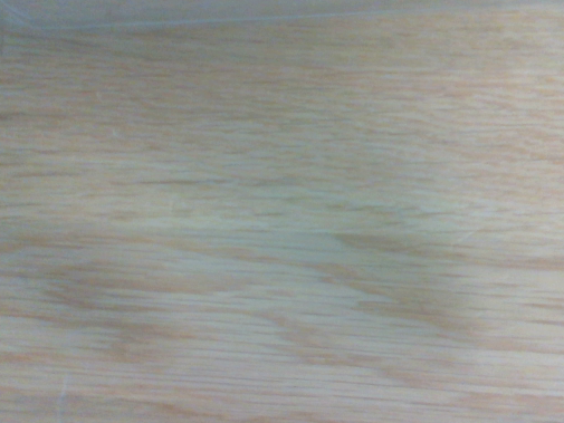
Operator: Please determine how far apart the spot at (x=285, y=261) and the spot at (x=132, y=162) are. (in cm)
Robot: ~6.8 centimeters
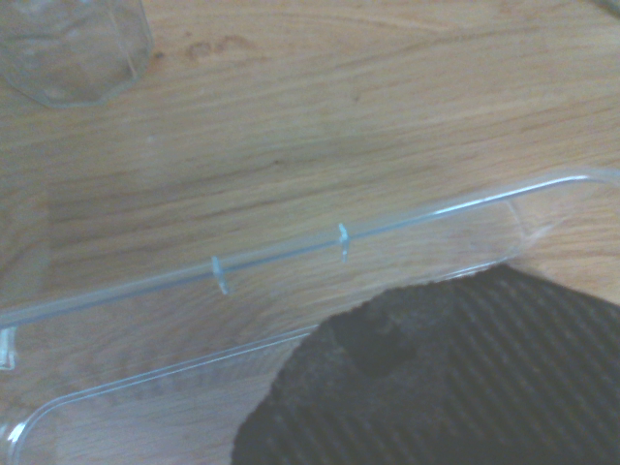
Operator: Please determine how far apart the spot at (x=164, y=62) and the spot at (x=253, y=133) are. (in cm)
Robot: ~5.8 centimeters
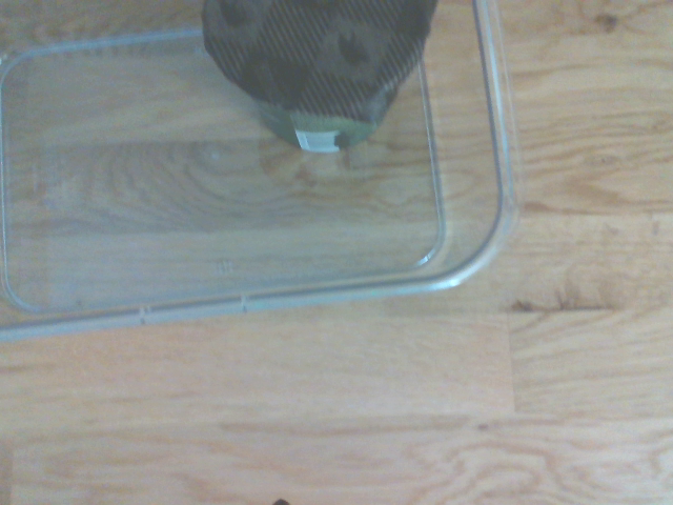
Operator: Please determine how far apart the spot at (x=570, y=202) and the spot at (x=65, y=218) are. (in cm)
Robot: ~26.2 centimeters
